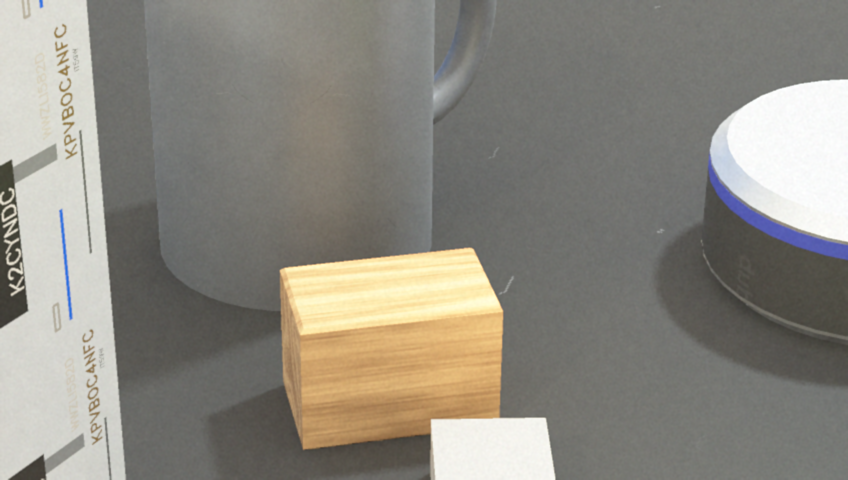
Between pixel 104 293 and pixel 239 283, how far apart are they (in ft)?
0.51

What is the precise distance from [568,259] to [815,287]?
0.231 ft

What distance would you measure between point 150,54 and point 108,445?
15.7 centimetres

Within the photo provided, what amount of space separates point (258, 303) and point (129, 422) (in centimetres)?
5.5

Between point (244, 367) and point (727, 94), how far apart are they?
0.20 meters

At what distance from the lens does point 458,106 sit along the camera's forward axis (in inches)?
23.62

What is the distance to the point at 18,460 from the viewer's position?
1.109ft

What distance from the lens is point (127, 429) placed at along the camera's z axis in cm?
45.9

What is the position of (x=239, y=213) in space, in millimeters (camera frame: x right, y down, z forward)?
(-45, -6, 490)

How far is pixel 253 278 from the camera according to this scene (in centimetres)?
49.8

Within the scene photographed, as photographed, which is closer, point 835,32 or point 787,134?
point 787,134

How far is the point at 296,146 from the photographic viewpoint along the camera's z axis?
47.8cm

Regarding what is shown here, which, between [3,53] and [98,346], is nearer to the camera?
[3,53]

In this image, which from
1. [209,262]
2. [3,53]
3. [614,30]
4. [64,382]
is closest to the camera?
[3,53]

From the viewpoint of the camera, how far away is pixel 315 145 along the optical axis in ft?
1.57

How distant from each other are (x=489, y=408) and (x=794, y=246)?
0.09 metres

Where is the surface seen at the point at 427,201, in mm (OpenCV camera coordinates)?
(1, -10, 516)

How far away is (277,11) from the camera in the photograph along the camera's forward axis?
461 millimetres

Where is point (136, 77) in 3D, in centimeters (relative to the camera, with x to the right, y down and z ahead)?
(-8.8, -5.0, 61.5)

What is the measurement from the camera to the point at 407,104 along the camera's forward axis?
0.49m

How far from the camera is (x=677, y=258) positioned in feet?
1.73

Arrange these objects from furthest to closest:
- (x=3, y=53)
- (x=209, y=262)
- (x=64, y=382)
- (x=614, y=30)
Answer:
(x=614, y=30)
(x=209, y=262)
(x=64, y=382)
(x=3, y=53)
